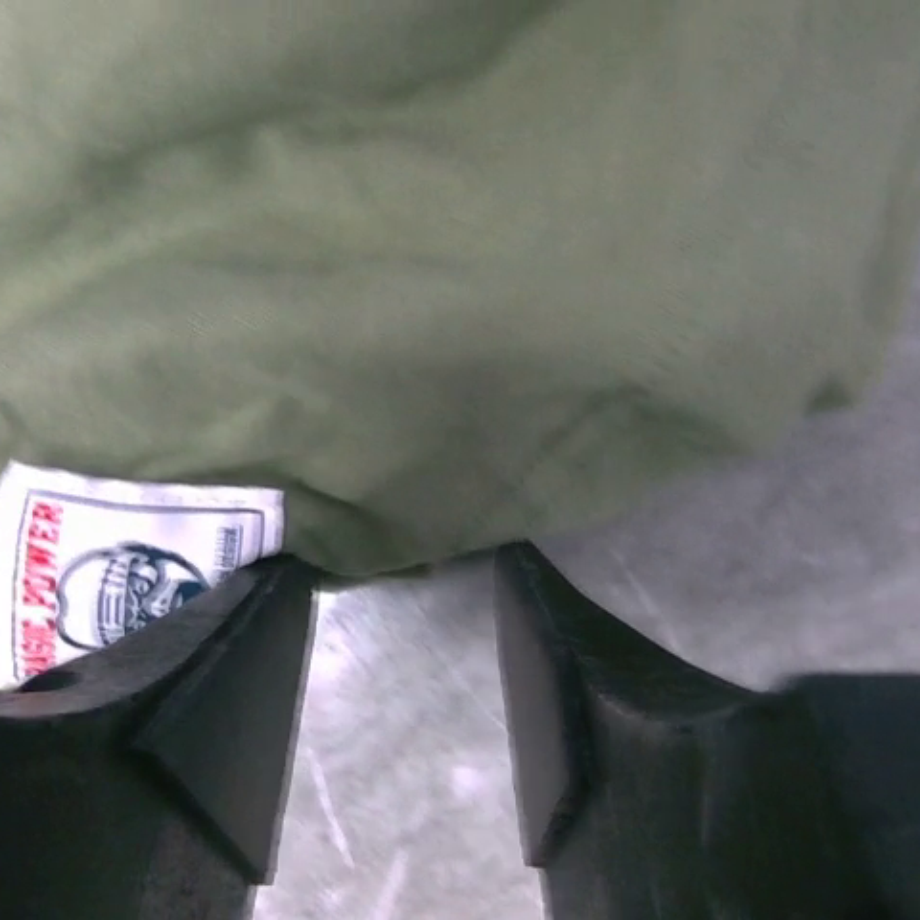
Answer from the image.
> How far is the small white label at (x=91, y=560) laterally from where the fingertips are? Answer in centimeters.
5.5 cm to the left
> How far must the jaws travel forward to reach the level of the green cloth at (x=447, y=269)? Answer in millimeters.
27 mm
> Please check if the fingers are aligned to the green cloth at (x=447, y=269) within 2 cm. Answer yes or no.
No
